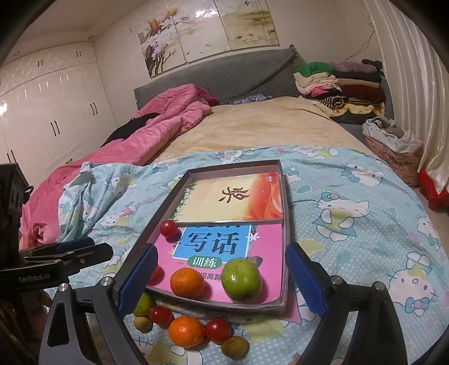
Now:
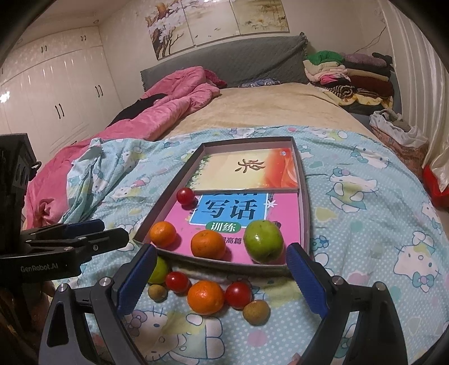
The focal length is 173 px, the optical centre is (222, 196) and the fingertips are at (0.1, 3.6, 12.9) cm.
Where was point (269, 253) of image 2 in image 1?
[246, 294]
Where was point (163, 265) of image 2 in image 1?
[146, 299]
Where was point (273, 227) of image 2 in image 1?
[250, 267]
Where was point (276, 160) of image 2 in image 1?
[261, 187]
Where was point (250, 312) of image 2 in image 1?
[229, 347]
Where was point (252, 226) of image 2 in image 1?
[229, 266]
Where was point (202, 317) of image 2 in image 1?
[184, 349]
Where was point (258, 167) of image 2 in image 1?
[242, 196]
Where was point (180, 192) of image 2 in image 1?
[163, 224]
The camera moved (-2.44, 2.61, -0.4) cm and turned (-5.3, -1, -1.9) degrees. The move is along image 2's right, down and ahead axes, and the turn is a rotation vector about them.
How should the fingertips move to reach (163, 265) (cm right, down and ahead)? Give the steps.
In image 1: (146, 299)
Lens distortion: too large to triangulate
Estimated depth ≈ 19.5 cm
Right of the camera ≈ -7.4 cm
Down from the camera ≈ 8.6 cm
Offset = (right, down, depth) - fingertips = (-7.4, 8.6, 19.5) - (0.1, 3.6, 12.9) = (-7.5, 5.0, 6.6) cm
Would closing now pinch that exact spot? no
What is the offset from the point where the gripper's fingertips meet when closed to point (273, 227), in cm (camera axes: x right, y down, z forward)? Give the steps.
In image 1: (250, 267)
Lens distortion: small
With the camera's turn undone = (250, 267) rotated by (5.3, 1, 1.9) degrees = (250, 250)
Disparity in x = 250 - 273 = -23 px
Pixels from centre = 250 - 222 = 28 px
Depth = (focal length * move right - pixels from centre * move ahead) / disparity = (173 * (-2.44) - 28 * (-0.4)) / (-23) = (-422.12 - (-11.2)) / (-23) = -410.92 / (-23) = 17.9 cm
Right of the camera ≈ 5.5 cm
Down from the camera ≈ 3.3 cm
Offset = (right, down, depth) - fingertips = (5.5, 3.3, 17.9) - (0.1, 3.6, 12.9) = (5.4, -0.3, 5.0) cm
Would closing now pinch that exact spot? no
